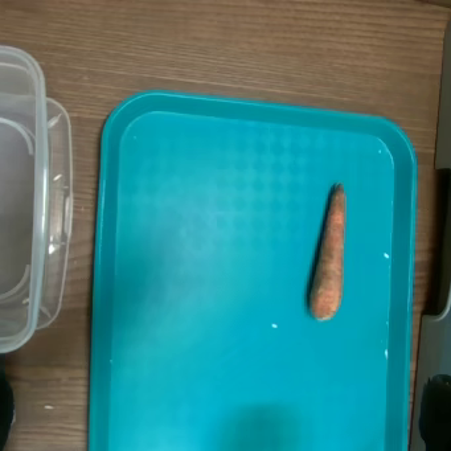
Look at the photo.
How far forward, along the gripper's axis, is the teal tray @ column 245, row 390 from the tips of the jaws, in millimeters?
The teal tray @ column 245, row 390: 223mm.

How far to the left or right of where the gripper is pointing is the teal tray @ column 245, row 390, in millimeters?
25mm to the right, more or less.

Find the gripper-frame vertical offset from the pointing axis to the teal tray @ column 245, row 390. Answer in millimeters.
Move 228mm down.

